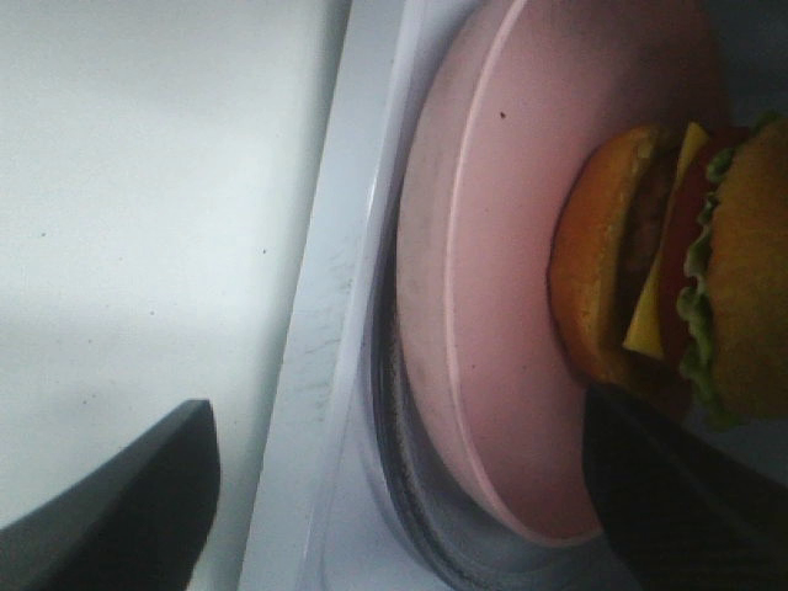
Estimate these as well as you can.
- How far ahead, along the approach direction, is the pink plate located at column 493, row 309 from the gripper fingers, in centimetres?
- 9.3 cm
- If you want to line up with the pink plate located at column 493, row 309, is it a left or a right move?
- right
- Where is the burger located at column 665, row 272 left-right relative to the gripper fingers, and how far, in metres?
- right by 0.088 m
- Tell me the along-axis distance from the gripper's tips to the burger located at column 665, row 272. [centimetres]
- 8.1 cm
